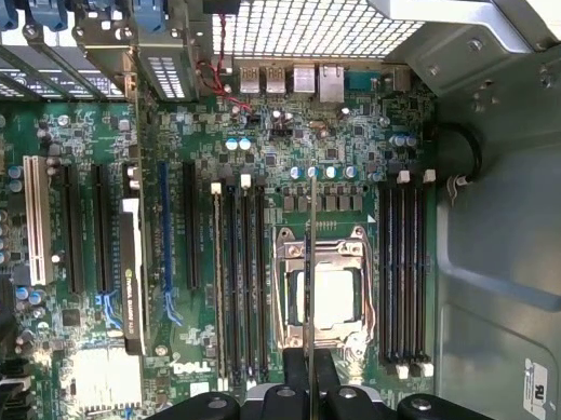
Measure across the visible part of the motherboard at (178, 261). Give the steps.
Physical size: about 31.0 cm
Edges: (9, 281), (434, 231)
Size in the image = sqrt((434 - 9)^2 + (281 - 231)^2) = 428 px
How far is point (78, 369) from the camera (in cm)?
29.7
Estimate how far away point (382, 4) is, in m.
0.17
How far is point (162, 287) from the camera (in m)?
0.28
